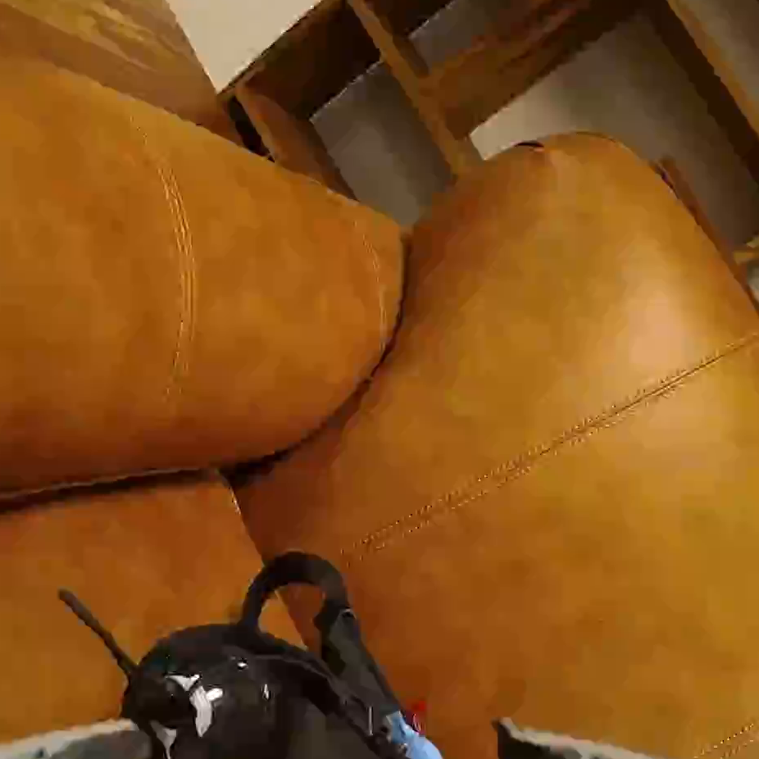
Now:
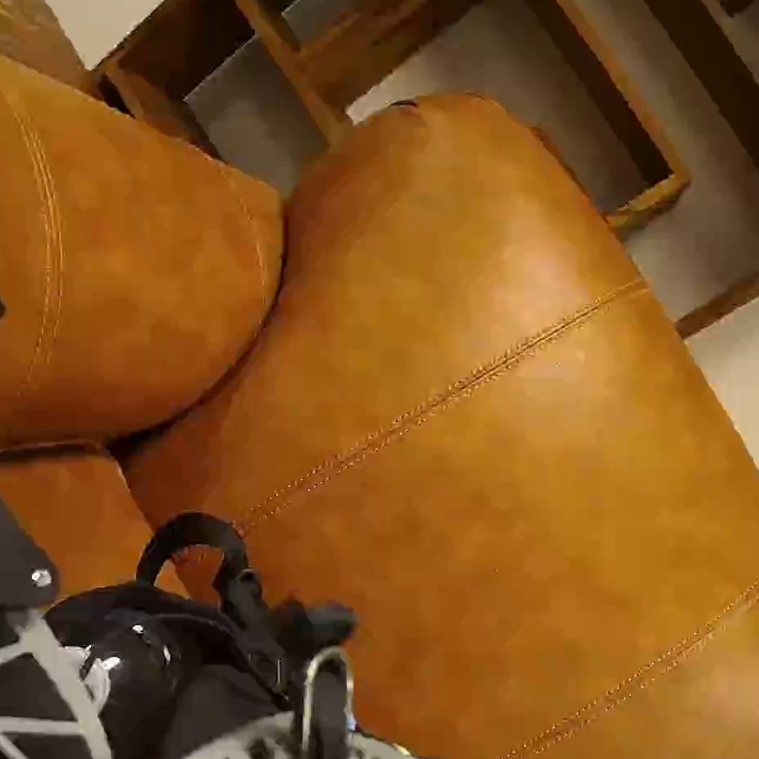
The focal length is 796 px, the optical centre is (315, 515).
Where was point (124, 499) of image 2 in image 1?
[237, 527]
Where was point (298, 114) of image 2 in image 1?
[422, 139]
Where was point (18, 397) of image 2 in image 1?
[149, 432]
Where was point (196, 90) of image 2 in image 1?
[321, 110]
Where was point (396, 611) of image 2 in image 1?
[499, 652]
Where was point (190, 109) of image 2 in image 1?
[315, 130]
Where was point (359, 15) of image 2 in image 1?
[487, 42]
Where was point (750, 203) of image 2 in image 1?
out of view
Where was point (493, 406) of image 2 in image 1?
[606, 454]
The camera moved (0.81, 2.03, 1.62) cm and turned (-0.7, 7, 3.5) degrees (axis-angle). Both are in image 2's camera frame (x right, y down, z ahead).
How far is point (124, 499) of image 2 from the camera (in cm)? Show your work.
Match in image 1: (237, 527)
Lens distortion: small
With the camera's turn undone = (237, 527) rotated by (0.7, -7, -3.5) degrees = (138, 525)
Shift in y = 525 - 499 = 26 px
Pixels from centre = 525 - 515 = 10 px
Depth = (focal length * move down - pixels from centre * move ahead) / shift = (796 * 2.03 - 10 * 1.62) / 26 = (1615.88 - 16.2) / 26 = 1599.68 / 26 = 61.5 cm
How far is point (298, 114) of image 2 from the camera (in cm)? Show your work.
Match in image 1: (422, 139)
Lens distortion: too large to triangulate
Depth by eye ~ 176.7 cm
